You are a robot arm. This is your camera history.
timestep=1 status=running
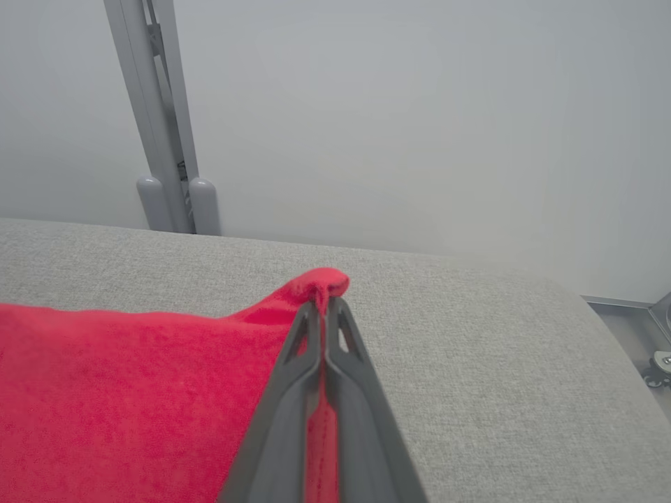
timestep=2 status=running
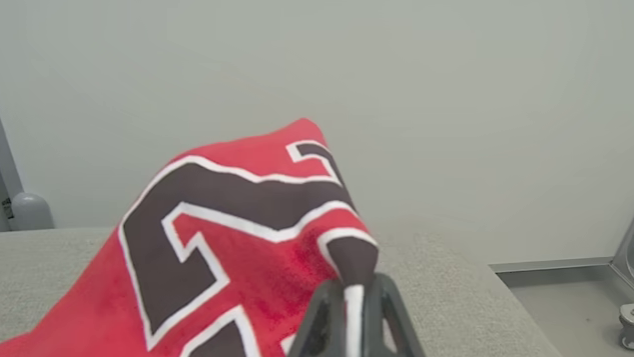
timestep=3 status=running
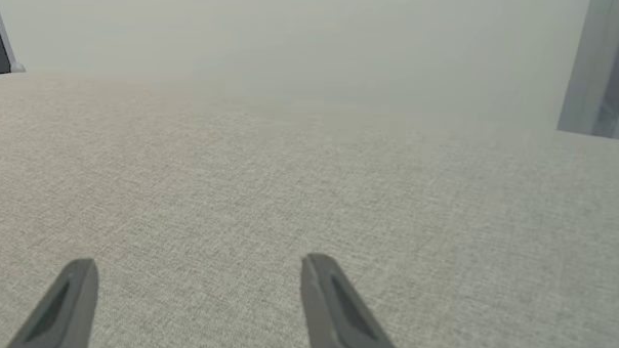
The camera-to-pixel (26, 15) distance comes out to 886 mm.
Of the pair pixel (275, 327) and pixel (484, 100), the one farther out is pixel (484, 100).
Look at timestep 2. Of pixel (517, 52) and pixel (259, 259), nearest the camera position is pixel (259, 259).
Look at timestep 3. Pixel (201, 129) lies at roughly 328 mm from the camera.
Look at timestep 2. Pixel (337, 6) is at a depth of 577 mm.
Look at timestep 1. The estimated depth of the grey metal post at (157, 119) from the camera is 456 mm.
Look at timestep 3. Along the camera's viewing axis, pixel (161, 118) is 354 mm out.
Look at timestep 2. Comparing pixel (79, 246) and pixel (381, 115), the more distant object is pixel (381, 115).
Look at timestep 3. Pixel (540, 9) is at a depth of 556 mm.
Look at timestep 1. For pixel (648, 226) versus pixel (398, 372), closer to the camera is pixel (398, 372).
